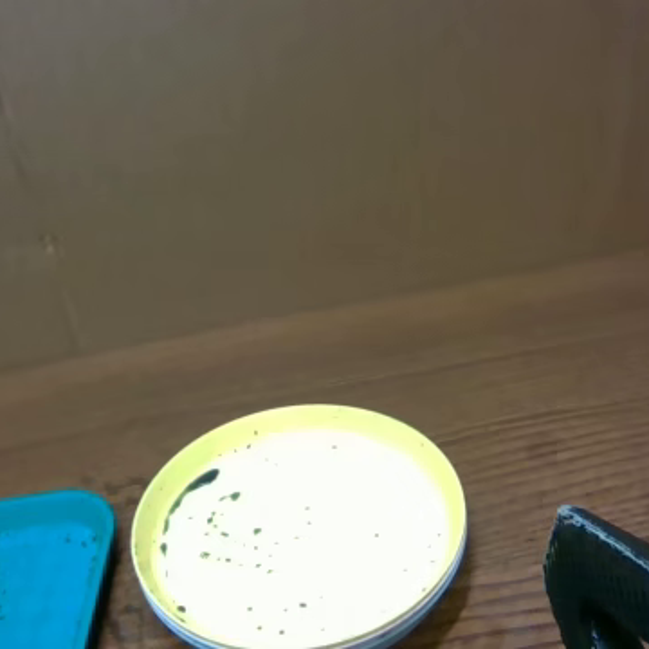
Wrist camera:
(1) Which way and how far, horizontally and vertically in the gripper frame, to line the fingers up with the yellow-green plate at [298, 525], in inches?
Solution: Right: 0.7 in, down: 6.8 in
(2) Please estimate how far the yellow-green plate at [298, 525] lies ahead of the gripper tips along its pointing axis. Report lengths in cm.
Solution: 18.5 cm
